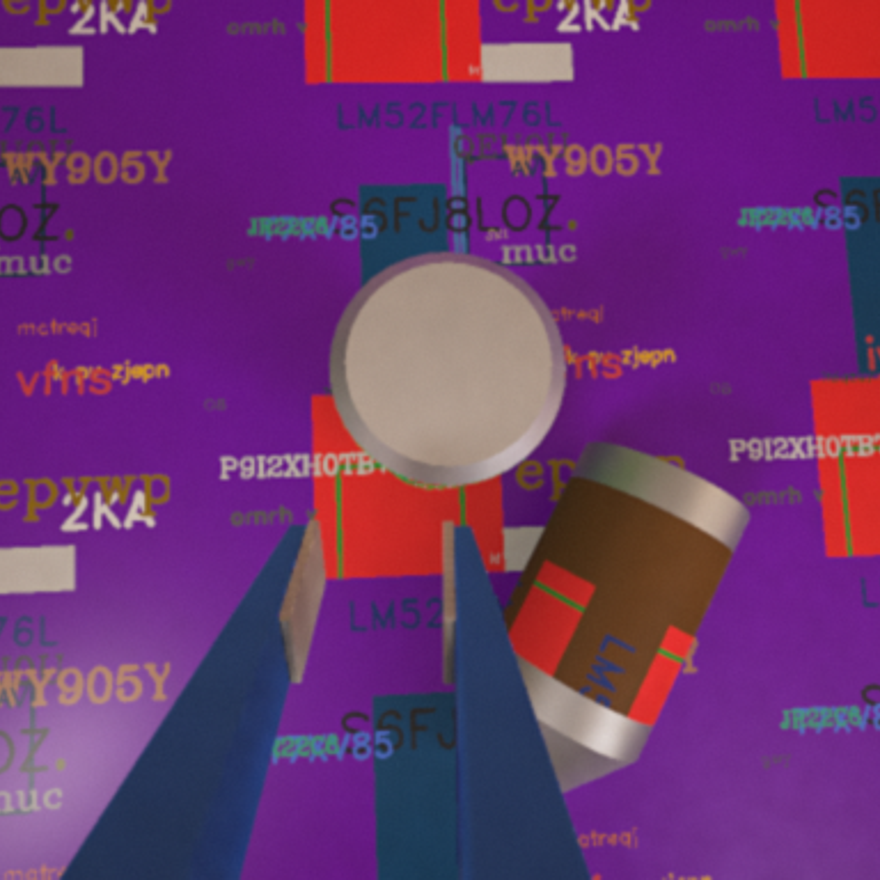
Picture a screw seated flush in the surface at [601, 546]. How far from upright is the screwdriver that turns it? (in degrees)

35

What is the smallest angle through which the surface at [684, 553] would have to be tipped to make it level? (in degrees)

10

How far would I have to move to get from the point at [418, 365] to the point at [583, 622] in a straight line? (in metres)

0.114

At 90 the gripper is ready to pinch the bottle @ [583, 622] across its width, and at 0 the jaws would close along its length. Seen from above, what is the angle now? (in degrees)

63

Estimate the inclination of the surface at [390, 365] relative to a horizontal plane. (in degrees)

0

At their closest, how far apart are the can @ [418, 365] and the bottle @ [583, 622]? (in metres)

0.030

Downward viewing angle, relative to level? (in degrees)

85

